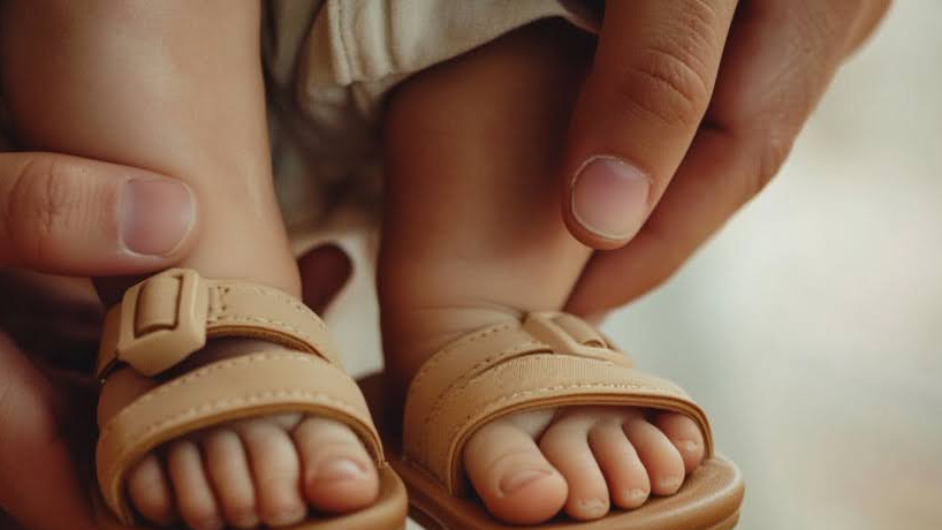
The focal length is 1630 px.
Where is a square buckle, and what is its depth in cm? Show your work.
Location: (162, 322)
Endpoints: (134, 368), (194, 272)
Span in the image = √((194 − 134)² + (368 − 272)²) = 113 px
True span ≈ 1.9 cm
Depth = focal length × true span ÷ span in the image = 1630 × 1.9 ÷ 113 = 27.4 cm
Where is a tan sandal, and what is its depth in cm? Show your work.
Location: (542, 384)
Endpoints: (367, 387), (729, 529)
Span in the image = √((729 − 367)² + (529 − 387)²) = 389 px
True span ≈ 7.0 cm
Depth = focal length × true span ÷ span in the image = 1630 × 7.0 ÷ 389 = 29.3 cm
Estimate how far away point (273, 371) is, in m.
0.275
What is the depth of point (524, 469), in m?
0.282
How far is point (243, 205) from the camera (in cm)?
30.6
